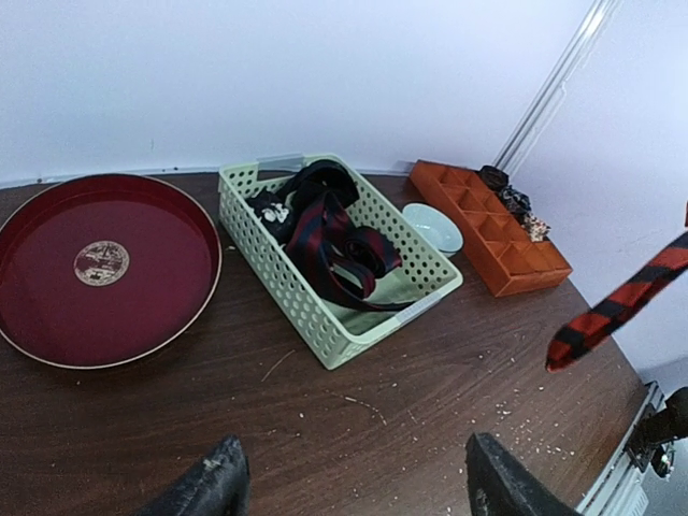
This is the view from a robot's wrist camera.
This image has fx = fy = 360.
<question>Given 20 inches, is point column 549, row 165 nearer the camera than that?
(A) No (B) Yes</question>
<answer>(A) No</answer>
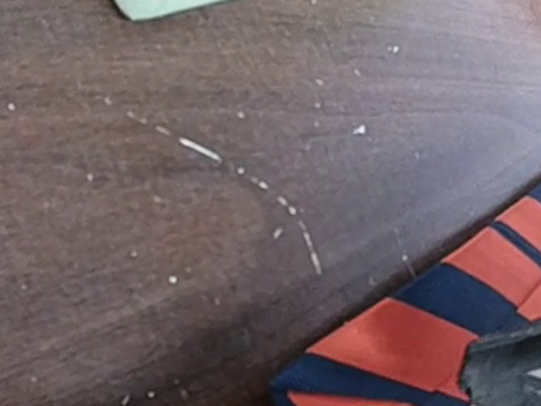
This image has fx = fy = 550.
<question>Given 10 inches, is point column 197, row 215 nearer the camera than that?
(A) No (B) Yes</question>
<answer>(B) Yes</answer>
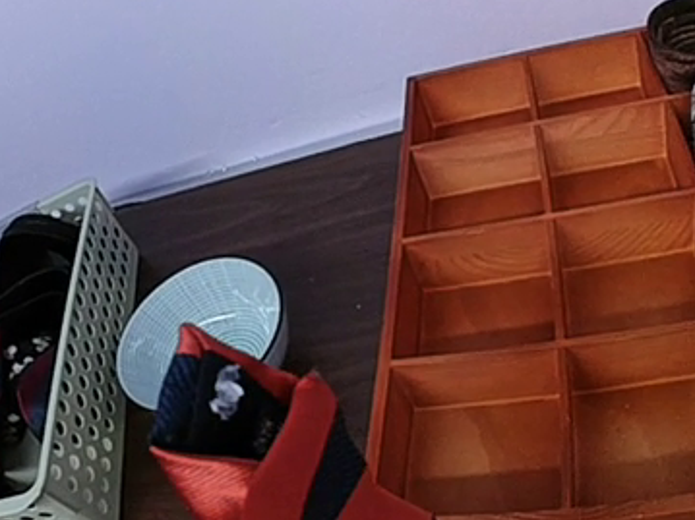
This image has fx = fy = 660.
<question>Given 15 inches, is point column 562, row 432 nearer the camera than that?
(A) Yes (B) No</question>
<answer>(A) Yes</answer>
